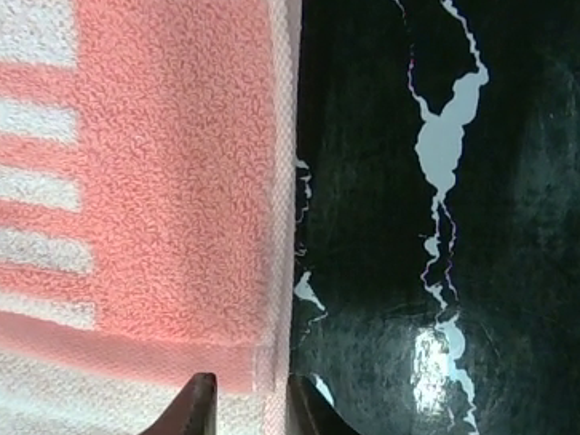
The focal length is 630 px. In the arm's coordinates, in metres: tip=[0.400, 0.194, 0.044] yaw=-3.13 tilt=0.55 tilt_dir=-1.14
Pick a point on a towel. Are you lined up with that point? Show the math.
Towel: at (18, 125)
Where the gripper would land: (271, 350)
Error right in the image ≈ -0.065 m
Error up in the image ≈ 0.059 m
Image right, in the arm's axes = (cos(yaw), sin(yaw)) = (cos(-3.13), sin(-3.13)) = (-1.000, -0.012)
Image up, in the arm's axes = (-sin(yaw), cos(yaw)) = (0.012, -1.000)
Move = error right × image right + error up × image up = -0.065 × (-1.000, -0.012) + 0.059 × (0.012, -1.000) = (0.066, -0.058) m
Target = tip + move = (0.400, 0.194) + (0.066, -0.058) = (0.466, 0.136) m
Length of the move = √(0.066² + (-0.058)²) = 0.088 m
Lined up (within 0.02 m)? 0.088 ≥ 0.02, so no
